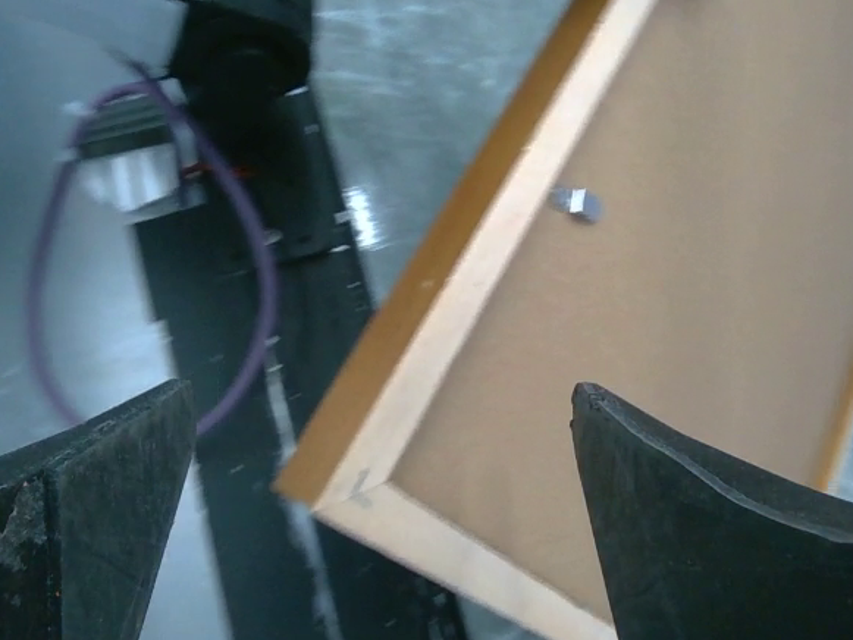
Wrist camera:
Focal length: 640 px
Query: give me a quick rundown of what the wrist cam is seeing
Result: Two dark gripper fingers come in from the bottom corners, with a wood-edged brown panel filling much of the right side. On the left, a purple cable loops over a long black piece of equipment, with a shiny grey floor behind it.
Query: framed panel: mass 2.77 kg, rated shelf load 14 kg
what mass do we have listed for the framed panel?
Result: The framed panel's mass is listed as 2.77 kg.
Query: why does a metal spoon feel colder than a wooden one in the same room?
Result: Metal conducts heat away from your hand faster than wood does, so it feels colder at the same temperature.
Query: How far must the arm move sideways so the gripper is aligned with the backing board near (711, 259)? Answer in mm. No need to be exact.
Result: For the backing board near (711, 259): 130 millimeters right.
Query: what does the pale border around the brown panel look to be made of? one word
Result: Wood
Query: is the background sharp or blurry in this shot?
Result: Blurry, looks out of focus
